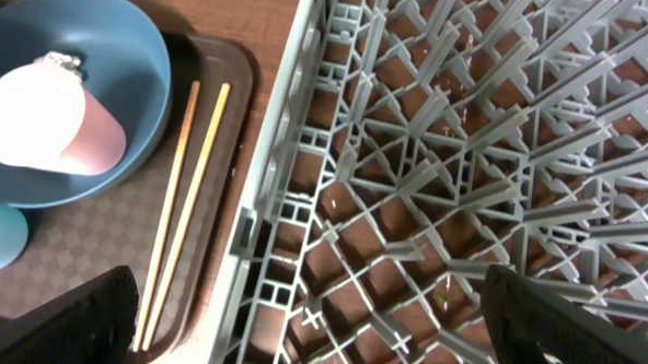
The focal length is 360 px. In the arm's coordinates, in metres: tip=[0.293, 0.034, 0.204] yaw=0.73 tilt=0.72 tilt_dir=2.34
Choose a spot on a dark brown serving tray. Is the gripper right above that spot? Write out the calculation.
Dark brown serving tray: pixel (92, 234)
Where the gripper would land: (311, 278)
Error right in the image ~ -0.195 m
Error up in the image ~ 0.035 m
Image right, in the arm's axes = (cos(yaw), sin(yaw)) = (cos(0.73), sin(0.73)) = (0.745, 0.667)
Image up, in the arm's axes = (-sin(yaw), cos(yaw)) = (-0.667, 0.745)
Move = error right * image right + error up * image up = -0.195 * (0.745, 0.667) + 0.035 * (-0.667, 0.745) = (-0.169, -0.104) m
Goal = tip + move = (0.293, 0.034) + (-0.169, -0.104) = (0.124, -0.070) m
Length of the move = sqrt((-0.169)**2 + (-0.104)**2) = 0.198 m
Lined up (within 0.02 m)? 0.198 >= 0.02, so no
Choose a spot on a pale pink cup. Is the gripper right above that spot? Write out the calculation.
Pale pink cup: pixel (46, 128)
Where the gripper would land: (311, 278)
Error right in the image ~ -0.182 m
Error up in the image ~ 0.098 m
Image right, in the arm's axes = (cos(yaw), sin(yaw)) = (cos(0.73), sin(0.73)) = (0.745, 0.667)
Image up, in the arm's axes = (-sin(yaw), cos(yaw)) = (-0.667, 0.745)
Move = error right * image right + error up * image up = -0.182 * (0.745, 0.667) + 0.098 * (-0.667, 0.745) = (-0.201, -0.048) m
Goal = tip + move = (0.293, 0.034) + (-0.201, -0.048) = (0.092, -0.014) m
Length of the move = sqrt((-0.201)**2 + (-0.048)**2) = 0.207 m
Lined up (within 0.02 m)? 0.207 >= 0.02, so no
